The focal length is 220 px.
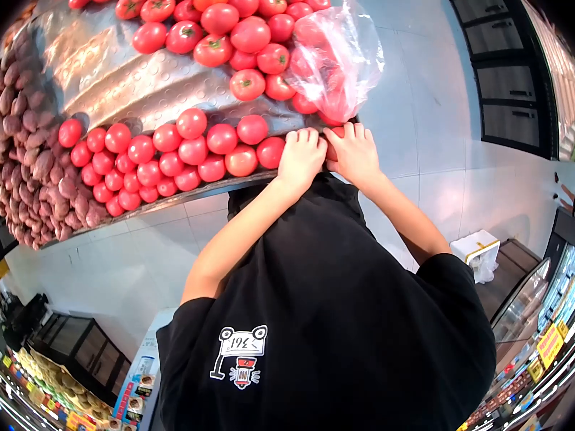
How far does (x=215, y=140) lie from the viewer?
0.440 metres

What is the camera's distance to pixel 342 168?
45.1 centimetres

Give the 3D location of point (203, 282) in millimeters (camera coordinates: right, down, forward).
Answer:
(-149, 117, 357)

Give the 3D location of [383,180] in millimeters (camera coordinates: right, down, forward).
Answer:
(191, -72, 409)

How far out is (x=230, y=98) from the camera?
414mm

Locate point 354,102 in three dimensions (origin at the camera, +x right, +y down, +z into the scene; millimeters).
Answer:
(132, -224, 383)

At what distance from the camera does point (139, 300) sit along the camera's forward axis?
5.661 ft

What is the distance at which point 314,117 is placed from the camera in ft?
1.685

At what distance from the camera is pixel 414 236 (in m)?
0.379

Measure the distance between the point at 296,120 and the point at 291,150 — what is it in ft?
0.366

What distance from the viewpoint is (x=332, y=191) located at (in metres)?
0.522

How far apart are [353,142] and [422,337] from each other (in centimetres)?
38.8

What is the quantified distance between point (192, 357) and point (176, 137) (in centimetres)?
43.2

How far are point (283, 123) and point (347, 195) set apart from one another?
23.1 centimetres

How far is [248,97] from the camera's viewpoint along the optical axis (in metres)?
0.383

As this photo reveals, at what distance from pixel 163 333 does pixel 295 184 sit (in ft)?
1.223

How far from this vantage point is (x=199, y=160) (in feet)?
1.552

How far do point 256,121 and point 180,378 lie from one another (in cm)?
47.8
